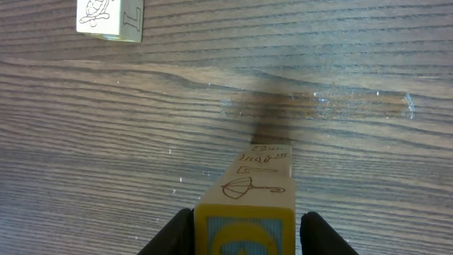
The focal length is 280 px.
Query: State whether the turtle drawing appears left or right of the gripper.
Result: Left
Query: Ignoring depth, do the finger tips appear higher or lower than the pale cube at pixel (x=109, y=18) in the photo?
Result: Lower
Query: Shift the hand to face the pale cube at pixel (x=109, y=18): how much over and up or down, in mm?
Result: Left by 94 mm and up by 57 mm
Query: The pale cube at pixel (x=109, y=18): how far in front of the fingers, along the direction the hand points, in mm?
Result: 116 mm
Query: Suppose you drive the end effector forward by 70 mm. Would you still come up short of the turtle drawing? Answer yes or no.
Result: Yes
